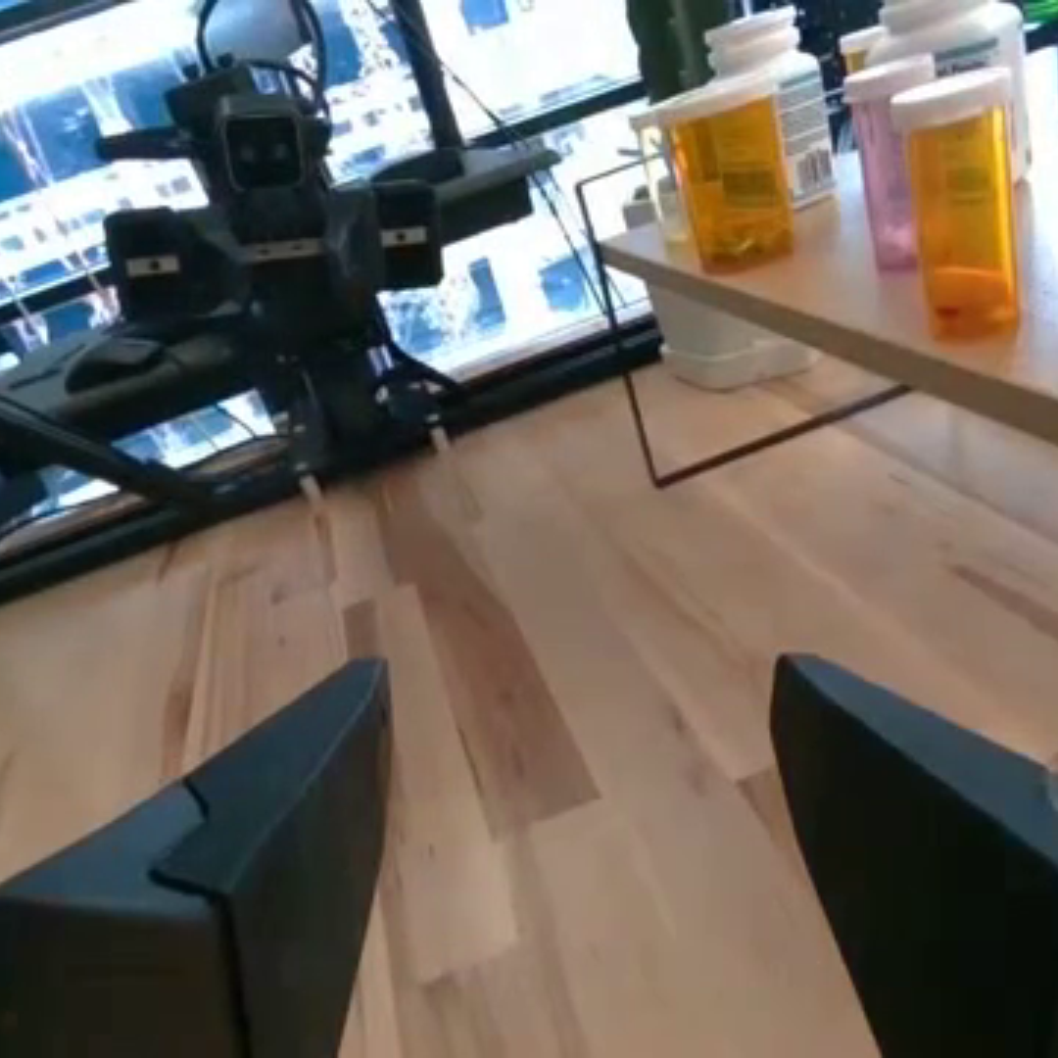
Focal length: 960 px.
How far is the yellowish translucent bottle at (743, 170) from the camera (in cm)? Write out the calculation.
Physical size ≈ 3.7 cm
Opposite edges: (684, 187), (783, 160)
Size in pixels = √((783 − 684)² + (187 − 160)²) = 103 px
Distance from the camera = focal length × physical size / size in pixels = 960 × 3.7 / 103 = 34.5 cm
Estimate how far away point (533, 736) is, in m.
0.392
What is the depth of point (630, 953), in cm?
28.7
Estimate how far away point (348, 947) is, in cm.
8.5
